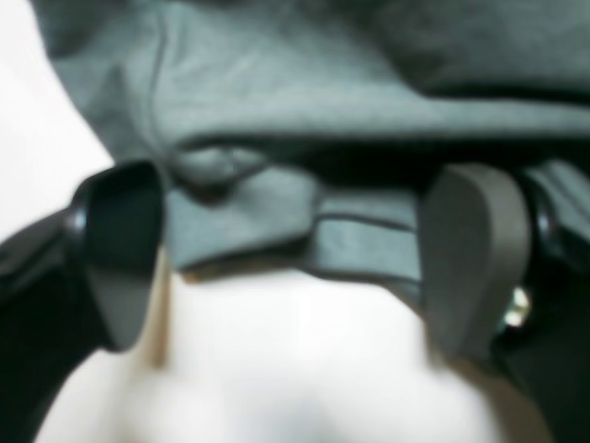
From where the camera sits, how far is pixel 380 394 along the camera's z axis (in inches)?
4.59

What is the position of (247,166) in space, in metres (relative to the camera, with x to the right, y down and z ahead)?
(-0.010, -0.012, 0.099)

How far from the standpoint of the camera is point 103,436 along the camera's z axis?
132mm

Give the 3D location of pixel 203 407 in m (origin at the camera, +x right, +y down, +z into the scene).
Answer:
(-0.025, 0.051, 0.125)

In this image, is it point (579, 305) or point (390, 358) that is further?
point (390, 358)

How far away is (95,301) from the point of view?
78mm

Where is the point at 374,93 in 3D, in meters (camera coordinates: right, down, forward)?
(0.016, -0.026, 0.094)

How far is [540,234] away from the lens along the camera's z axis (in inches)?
2.86

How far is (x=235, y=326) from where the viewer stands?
4.74 inches

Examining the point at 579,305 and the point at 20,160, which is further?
the point at 20,160

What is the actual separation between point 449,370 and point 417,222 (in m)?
0.040

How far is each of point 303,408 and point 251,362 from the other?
18 millimetres

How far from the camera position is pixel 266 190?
100 millimetres

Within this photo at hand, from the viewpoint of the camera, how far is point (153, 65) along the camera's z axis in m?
0.100

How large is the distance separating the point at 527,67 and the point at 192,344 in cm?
10.2

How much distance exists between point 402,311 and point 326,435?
0.040m

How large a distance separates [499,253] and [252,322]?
68mm

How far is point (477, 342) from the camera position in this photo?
79 mm

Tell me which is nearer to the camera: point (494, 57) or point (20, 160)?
point (494, 57)

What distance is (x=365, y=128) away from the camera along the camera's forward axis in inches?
3.60

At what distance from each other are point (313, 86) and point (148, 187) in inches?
1.59
